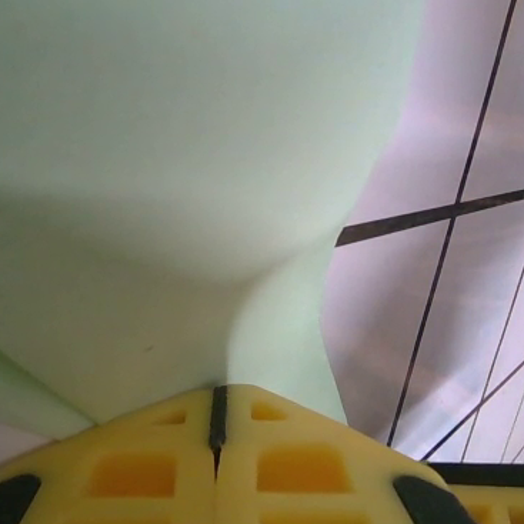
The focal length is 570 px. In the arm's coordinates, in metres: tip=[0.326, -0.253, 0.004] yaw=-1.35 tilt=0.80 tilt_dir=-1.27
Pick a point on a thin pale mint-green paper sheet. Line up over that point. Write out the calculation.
Thin pale mint-green paper sheet: pixel (66, 74)
Spot straight below the gripper: (206, 406)
Error right in the picture ≈ -0.021 m
Error up in the picture ≈ 0.058 m
Picture right, in the arm's axes = (cos(yaw), sin(yaw)) = (cos(-1.35), sin(-1.35)) = (0.219, -0.976)
Picture up, in the arm's axes = (-sin(yaw), cos(yaw)) = (0.976, 0.219)
Move = error right * picture right + error up * picture up = -0.021 * (0.219, -0.976) + 0.058 * (0.976, 0.219) = (0.052, 0.033) m
Goal = tip + move = (0.326, -0.253) + (0.052, 0.033) = (0.378, -0.220) m
Distance to move = sqrt(0.052^2 + 0.033^2) = 0.062 m
Already lined up (within 0.02 m)? 0.062 >= 0.02, so no
